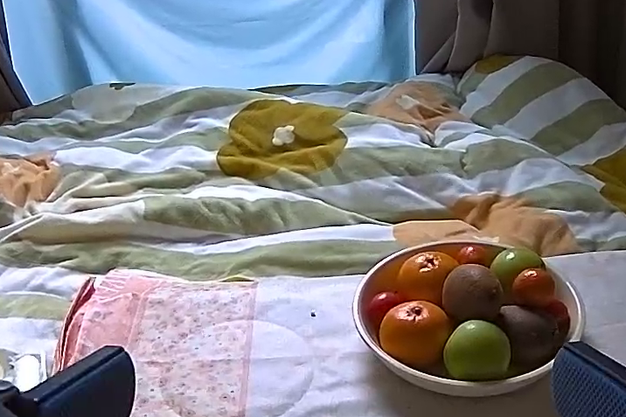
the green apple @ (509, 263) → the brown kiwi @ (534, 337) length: 87 millimeters
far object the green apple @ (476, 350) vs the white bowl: the white bowl
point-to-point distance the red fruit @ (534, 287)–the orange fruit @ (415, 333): 112 millimeters
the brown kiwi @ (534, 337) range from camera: 508 millimeters
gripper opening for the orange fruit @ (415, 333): 53 millimeters
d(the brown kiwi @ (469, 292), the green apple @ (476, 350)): 58 millimeters
